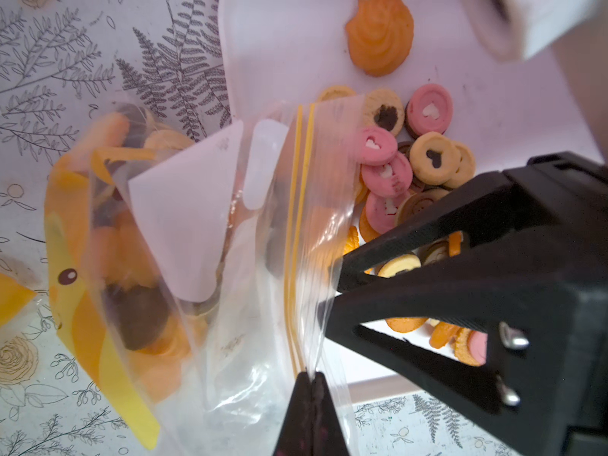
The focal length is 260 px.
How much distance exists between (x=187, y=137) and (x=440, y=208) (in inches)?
5.77

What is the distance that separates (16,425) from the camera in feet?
0.580

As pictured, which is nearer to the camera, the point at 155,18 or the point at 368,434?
the point at 155,18

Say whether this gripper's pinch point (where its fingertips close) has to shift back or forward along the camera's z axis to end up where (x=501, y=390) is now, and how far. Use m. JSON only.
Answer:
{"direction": "back", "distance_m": 0.019}

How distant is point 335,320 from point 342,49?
6.02 inches

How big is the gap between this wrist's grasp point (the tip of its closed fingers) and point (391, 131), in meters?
0.145

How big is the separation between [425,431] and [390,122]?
0.231 meters

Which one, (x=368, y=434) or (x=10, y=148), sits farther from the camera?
(x=368, y=434)

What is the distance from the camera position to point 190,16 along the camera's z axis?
6.13 inches

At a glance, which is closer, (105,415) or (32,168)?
(32,168)

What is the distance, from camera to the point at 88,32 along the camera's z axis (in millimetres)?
153

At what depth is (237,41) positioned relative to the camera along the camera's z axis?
0.158 meters

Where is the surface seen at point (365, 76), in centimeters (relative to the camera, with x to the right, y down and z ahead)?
(4.0, -9.1, 16.5)

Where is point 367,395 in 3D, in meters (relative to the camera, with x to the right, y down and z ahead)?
(0.050, 0.122, 0.192)

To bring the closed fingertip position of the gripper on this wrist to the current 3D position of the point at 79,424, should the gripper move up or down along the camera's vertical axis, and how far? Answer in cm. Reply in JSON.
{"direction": "down", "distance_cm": 7.6}

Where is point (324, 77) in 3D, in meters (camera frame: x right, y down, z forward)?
(0.013, -0.088, 0.163)

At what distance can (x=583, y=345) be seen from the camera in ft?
0.192

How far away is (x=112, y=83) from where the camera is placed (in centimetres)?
15.7

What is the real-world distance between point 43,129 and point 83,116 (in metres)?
0.023

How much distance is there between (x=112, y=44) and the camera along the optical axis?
155 millimetres

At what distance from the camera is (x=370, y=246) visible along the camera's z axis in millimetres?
121

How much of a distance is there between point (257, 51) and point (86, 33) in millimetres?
95

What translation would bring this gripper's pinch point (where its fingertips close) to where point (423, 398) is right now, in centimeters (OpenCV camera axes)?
(9.4, 7.7, 10.7)

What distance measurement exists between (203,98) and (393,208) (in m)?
0.133

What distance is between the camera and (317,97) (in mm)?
163
